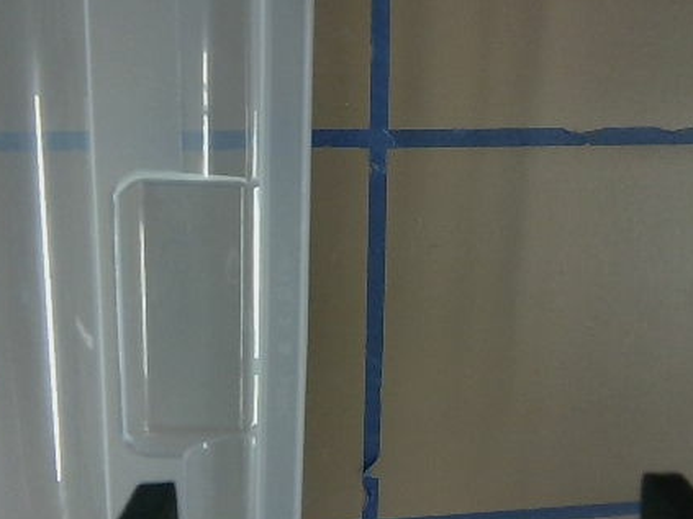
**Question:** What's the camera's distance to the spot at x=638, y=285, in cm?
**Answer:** I'd say 44.9 centimetres.

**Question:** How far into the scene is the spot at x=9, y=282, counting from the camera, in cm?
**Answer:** The camera is 40.5 centimetres from the spot at x=9, y=282.

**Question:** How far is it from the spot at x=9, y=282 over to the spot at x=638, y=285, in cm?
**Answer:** Estimated: 35.2 centimetres.

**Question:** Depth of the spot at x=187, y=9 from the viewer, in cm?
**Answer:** Somewhere near 37.3 centimetres.

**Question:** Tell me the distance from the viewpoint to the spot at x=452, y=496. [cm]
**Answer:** It's roughly 47.8 centimetres from the lens.

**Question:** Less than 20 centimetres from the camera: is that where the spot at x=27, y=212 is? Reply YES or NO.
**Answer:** NO

